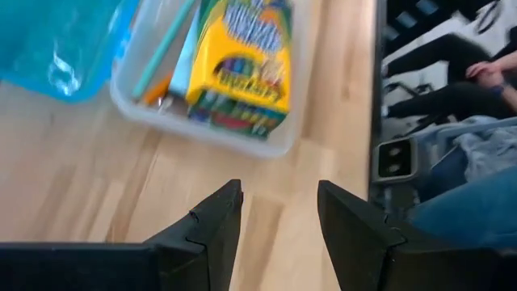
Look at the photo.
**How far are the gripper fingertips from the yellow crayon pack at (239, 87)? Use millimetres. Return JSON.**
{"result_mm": 96}

